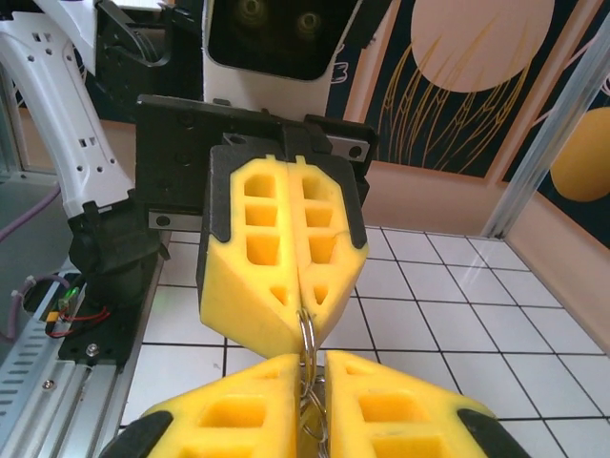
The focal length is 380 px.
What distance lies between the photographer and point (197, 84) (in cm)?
23.8

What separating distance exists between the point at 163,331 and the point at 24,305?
6.64 inches

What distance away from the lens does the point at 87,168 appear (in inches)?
15.05

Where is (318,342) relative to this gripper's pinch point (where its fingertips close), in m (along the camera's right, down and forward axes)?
(0.002, -0.003, 0.015)

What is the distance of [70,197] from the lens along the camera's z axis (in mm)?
384

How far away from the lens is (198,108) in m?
0.135

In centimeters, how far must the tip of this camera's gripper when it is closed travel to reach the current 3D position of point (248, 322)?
2.6

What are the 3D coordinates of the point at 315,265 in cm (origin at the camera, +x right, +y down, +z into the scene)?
(0.3, 1.0, 11.2)

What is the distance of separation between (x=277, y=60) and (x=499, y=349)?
573 millimetres

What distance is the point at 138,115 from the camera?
0.130 metres

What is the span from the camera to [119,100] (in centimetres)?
24.5

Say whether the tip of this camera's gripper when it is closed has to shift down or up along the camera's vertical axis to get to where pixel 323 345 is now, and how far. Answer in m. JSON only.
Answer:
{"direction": "down", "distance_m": 0.115}

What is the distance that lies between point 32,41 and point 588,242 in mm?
880

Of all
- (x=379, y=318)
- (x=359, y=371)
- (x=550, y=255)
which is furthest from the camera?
(x=550, y=255)

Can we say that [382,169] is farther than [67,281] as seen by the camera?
Yes

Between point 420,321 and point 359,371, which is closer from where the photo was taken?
point 359,371

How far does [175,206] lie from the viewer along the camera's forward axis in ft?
0.531

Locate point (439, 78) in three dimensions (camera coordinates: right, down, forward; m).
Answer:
(0.250, -0.285, 0.692)

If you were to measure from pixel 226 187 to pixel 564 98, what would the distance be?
84.6cm

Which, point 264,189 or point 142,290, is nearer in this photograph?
point 264,189

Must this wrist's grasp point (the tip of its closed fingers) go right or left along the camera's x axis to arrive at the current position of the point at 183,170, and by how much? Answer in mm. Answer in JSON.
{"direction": "left", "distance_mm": 50}

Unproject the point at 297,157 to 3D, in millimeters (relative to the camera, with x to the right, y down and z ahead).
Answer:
(-2, -27, 133)

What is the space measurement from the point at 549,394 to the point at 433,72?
0.551m

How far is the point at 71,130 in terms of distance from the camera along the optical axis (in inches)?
14.71

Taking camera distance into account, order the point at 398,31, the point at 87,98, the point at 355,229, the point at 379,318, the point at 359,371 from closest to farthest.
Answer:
the point at 359,371, the point at 355,229, the point at 87,98, the point at 379,318, the point at 398,31

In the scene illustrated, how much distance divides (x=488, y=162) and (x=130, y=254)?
2.394ft

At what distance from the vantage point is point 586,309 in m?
0.686
